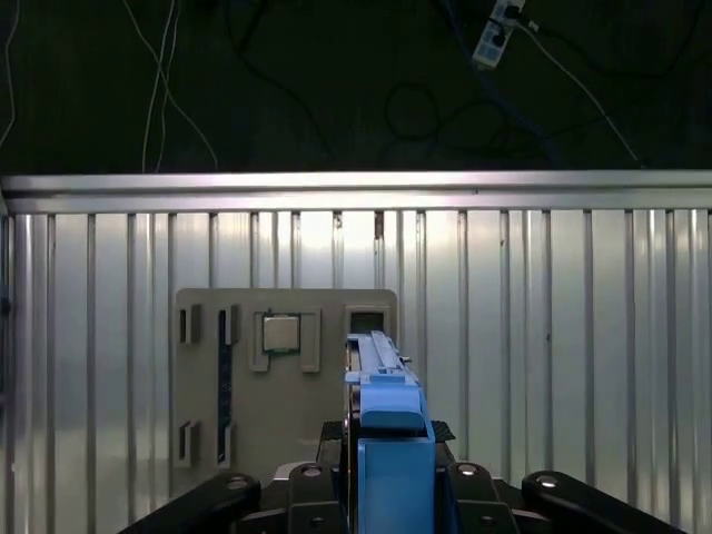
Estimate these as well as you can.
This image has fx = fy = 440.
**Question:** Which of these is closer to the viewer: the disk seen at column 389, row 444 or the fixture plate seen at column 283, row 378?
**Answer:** the disk

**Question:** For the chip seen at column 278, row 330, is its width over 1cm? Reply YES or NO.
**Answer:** YES

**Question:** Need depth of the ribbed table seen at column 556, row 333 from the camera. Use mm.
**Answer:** The ribbed table seen at column 556, row 333 sits about 421mm away.

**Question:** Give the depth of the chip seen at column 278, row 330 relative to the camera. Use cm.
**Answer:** It's about 40.5cm away.

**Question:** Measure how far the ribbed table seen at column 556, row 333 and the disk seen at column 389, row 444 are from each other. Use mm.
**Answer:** About 353mm, straight-line.

